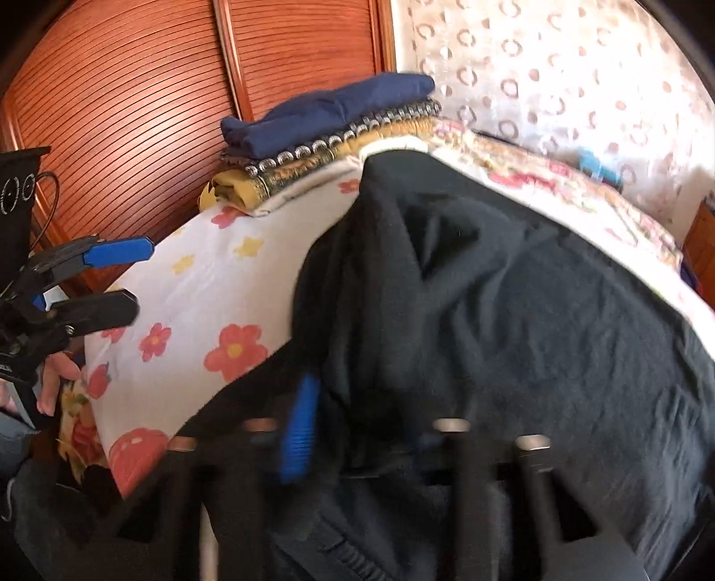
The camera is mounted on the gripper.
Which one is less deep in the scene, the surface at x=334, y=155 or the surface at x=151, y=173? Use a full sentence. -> Of the surface at x=334, y=155 and the surface at x=151, y=173, the camera is closer to the surface at x=334, y=155.
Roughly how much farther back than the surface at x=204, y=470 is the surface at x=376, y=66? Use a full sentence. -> How much farther the surface at x=376, y=66 is than the surface at x=204, y=470 from the camera: 816 mm.
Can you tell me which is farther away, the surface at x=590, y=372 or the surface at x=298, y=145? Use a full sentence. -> Comparing the surface at x=590, y=372 with the surface at x=298, y=145, the object at greater depth is the surface at x=298, y=145.
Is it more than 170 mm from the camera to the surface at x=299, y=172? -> Yes.
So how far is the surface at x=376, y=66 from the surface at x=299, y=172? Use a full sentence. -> The direct distance between the surface at x=376, y=66 and the surface at x=299, y=172 works out to 1054 mm.
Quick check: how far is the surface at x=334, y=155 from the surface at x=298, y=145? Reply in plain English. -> Straight-line distance, the surface at x=334, y=155 to the surface at x=298, y=145: 48 mm.
